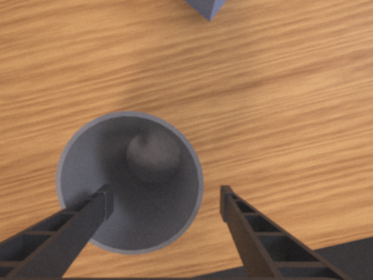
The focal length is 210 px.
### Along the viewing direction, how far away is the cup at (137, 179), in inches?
I'd say 8.8 in.

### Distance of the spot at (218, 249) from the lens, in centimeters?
Looks like 24.1 cm.

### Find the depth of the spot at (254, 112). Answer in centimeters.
22.5 cm from the camera.

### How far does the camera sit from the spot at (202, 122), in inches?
It's about 8.9 in away.

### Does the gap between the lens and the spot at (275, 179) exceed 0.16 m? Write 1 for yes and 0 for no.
1

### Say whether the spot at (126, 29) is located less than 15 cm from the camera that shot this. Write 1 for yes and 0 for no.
0

